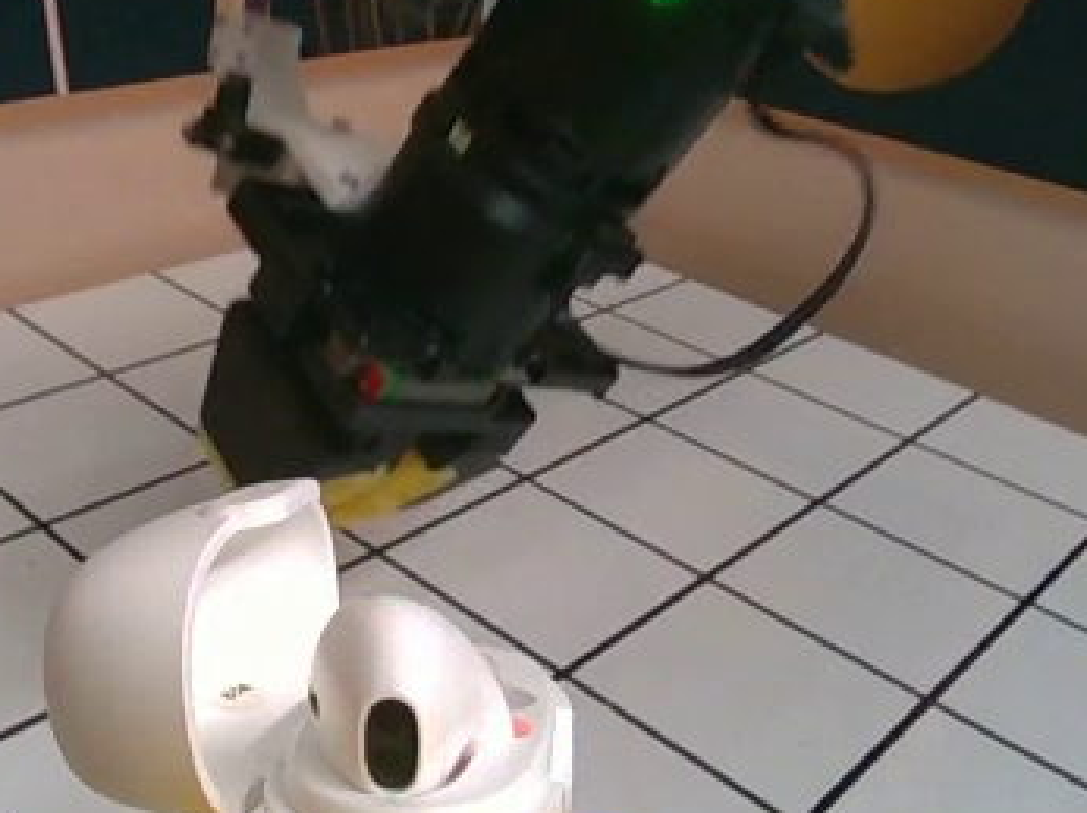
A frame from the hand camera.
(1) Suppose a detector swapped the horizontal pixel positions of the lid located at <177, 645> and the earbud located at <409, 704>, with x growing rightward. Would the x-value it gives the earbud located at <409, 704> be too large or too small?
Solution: too small
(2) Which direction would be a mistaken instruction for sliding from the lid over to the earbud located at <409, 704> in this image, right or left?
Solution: left
